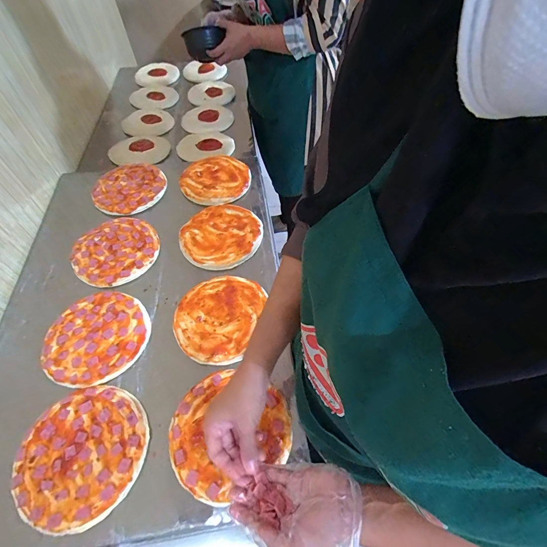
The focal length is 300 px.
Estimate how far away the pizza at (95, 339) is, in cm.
60.1
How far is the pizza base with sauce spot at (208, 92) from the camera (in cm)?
133.7
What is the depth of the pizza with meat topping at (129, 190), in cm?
84.8
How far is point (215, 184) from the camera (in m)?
0.859
